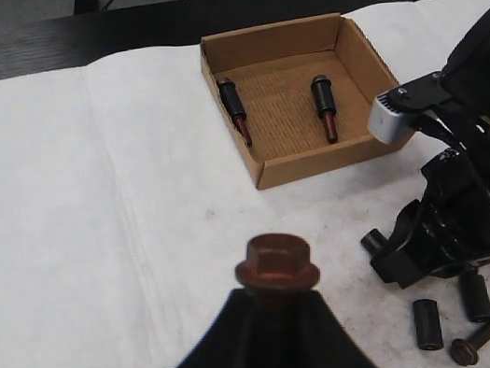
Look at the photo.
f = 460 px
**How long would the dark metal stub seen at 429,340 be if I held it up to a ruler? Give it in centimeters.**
3.6 cm

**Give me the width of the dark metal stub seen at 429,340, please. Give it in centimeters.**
1.7 cm

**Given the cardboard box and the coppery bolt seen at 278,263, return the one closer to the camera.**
the coppery bolt

